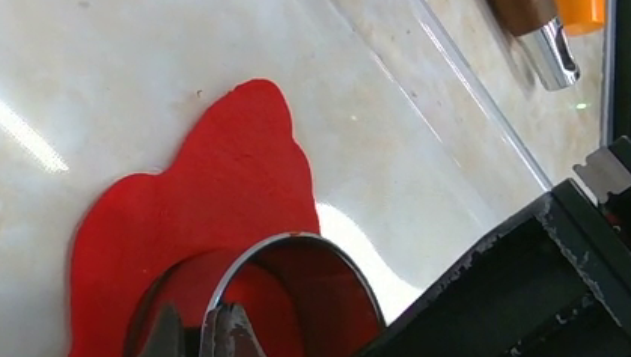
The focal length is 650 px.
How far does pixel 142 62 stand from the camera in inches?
7.18

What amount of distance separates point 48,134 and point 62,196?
0.052 ft

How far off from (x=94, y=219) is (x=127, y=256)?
1.3 centimetres

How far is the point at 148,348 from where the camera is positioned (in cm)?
11.0

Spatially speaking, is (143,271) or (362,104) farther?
(362,104)

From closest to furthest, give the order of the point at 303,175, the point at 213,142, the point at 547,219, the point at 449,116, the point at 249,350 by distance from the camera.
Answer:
the point at 249,350 → the point at 547,219 → the point at 213,142 → the point at 303,175 → the point at 449,116

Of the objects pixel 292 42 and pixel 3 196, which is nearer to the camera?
pixel 3 196

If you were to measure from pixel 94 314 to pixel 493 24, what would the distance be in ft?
0.866

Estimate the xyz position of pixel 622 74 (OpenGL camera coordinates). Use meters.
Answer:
(0.192, 0.065, -0.457)

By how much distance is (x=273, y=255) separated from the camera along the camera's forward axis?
182mm

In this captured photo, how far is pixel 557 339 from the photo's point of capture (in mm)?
149

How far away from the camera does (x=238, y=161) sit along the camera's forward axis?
0.654 ft

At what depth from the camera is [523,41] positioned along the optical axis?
0.351 m

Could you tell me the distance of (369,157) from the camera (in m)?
0.254

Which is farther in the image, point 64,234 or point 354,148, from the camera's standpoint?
point 354,148

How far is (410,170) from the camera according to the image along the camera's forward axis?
0.273 metres

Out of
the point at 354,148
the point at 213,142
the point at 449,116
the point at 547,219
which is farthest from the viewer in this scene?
the point at 449,116

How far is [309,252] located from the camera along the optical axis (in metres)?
0.182

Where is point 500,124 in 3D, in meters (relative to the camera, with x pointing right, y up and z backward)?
(0.088, 0.025, -0.338)

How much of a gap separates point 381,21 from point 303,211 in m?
0.098

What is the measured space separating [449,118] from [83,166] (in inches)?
7.26

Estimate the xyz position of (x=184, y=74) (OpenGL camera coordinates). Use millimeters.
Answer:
(-39, 31, -193)

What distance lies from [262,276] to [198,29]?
0.256 feet
